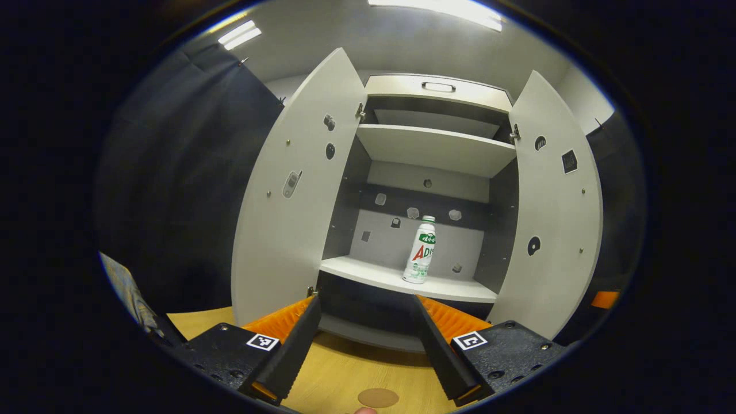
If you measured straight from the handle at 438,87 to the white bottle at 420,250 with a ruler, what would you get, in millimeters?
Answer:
577
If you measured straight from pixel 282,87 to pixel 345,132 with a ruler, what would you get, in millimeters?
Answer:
2691
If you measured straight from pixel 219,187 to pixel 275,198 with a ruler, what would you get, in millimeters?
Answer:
654
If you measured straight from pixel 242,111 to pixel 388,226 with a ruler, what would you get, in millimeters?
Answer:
973
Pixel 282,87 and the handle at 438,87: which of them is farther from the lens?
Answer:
pixel 282,87
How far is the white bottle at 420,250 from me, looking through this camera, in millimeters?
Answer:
434
